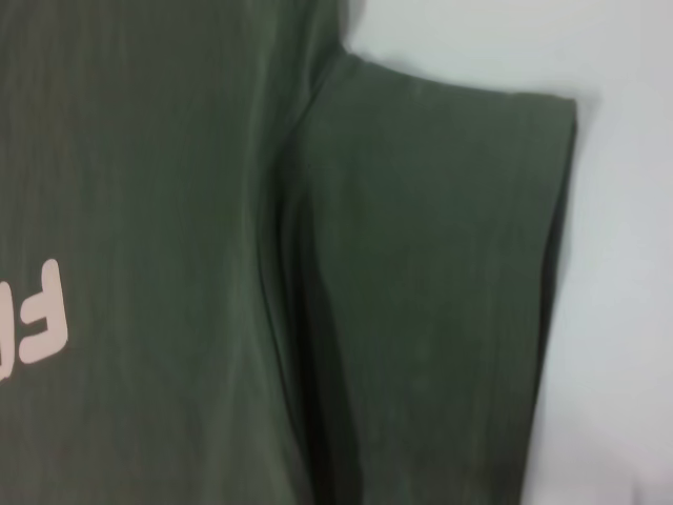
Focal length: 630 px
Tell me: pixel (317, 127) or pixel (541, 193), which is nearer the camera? Pixel (541, 193) is the nearer one.
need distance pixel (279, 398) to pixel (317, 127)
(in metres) Straight line: 0.107m.
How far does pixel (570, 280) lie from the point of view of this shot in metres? Approximately 0.205m.
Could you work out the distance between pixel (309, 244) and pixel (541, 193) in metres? Best guess: 0.089m.
